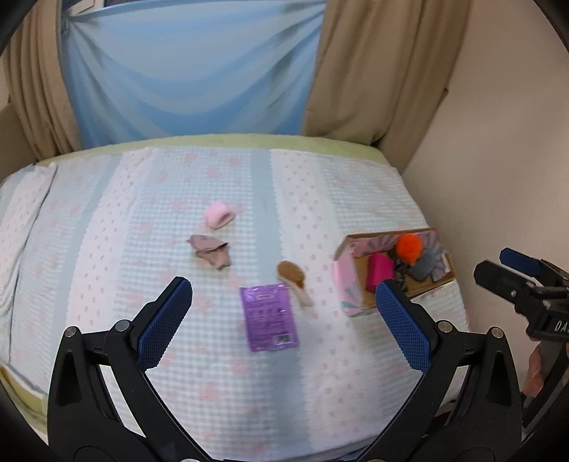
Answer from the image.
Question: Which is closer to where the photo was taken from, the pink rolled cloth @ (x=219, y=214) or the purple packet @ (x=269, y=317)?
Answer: The purple packet

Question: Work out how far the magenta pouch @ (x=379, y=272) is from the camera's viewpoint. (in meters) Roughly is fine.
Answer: Approx. 0.51 meters

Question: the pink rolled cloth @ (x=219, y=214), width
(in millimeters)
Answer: Approx. 84 millimeters

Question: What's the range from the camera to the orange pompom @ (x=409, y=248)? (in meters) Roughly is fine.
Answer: Approx. 0.52 meters

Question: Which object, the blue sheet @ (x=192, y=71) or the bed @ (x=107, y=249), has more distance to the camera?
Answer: The blue sheet

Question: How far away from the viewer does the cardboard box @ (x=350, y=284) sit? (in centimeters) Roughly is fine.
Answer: Approx. 46 centimeters

